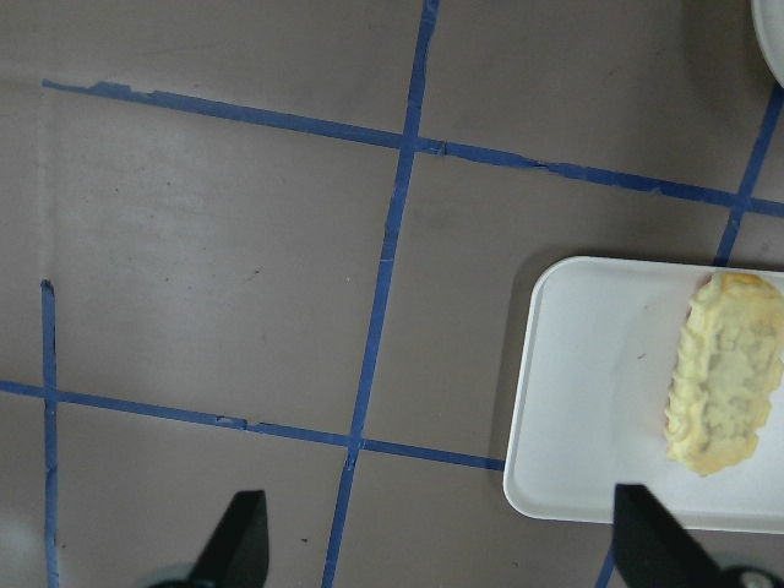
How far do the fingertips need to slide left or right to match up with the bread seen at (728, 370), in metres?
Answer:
right: 0.216 metres
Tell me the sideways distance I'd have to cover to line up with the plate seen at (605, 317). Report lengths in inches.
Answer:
right: 5.7 inches
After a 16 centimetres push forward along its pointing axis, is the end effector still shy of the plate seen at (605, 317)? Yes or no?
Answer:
yes
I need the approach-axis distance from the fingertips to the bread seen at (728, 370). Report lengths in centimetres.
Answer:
roughly 22.9 centimetres
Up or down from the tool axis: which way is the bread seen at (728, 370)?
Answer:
down
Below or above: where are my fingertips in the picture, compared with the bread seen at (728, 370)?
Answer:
below
